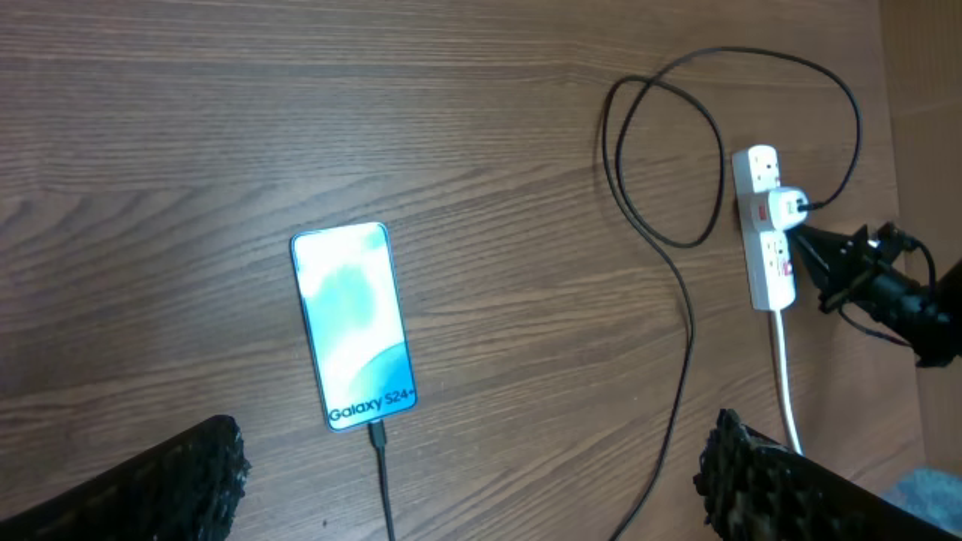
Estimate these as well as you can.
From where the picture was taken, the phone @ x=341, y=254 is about 38.8 centimetres away.
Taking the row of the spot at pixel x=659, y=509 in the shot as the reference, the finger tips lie above it.
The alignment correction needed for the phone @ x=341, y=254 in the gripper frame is 11.2 centimetres to the left and 8.7 centimetres down.
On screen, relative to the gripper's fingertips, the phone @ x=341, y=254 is higher.
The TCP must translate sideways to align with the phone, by 11.2 centimetres to the left.
